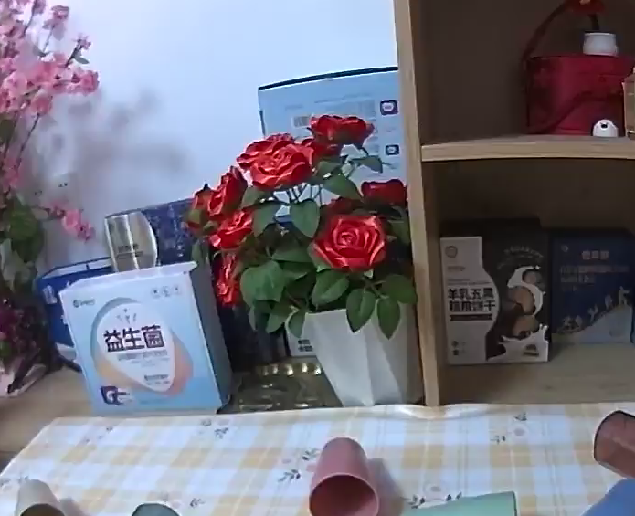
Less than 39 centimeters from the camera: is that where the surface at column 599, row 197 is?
No
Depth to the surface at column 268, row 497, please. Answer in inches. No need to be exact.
About 24 inches from the camera.
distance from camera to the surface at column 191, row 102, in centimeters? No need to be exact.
I'd say 109 centimeters.
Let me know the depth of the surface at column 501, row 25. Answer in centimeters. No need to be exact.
Roughly 89 centimeters.
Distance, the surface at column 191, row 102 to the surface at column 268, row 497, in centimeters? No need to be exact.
That's roughly 78 centimeters.
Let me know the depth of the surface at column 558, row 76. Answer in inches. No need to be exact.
I'd estimate 30 inches.
